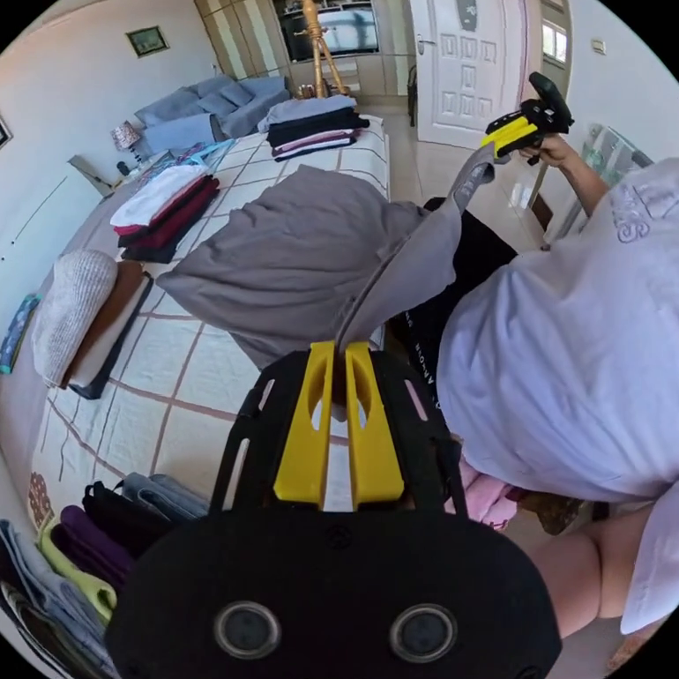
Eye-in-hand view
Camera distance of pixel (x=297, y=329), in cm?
Approx. 44.6cm

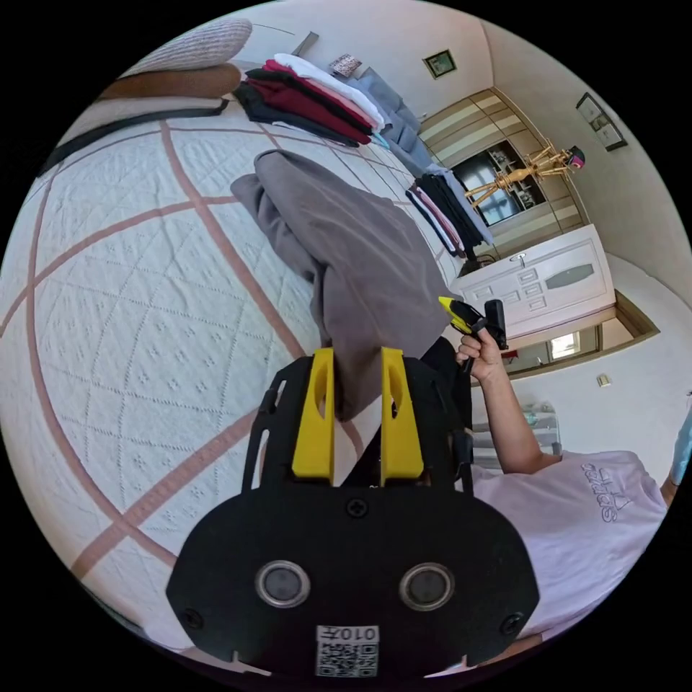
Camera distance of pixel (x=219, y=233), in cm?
Approx. 14.3cm

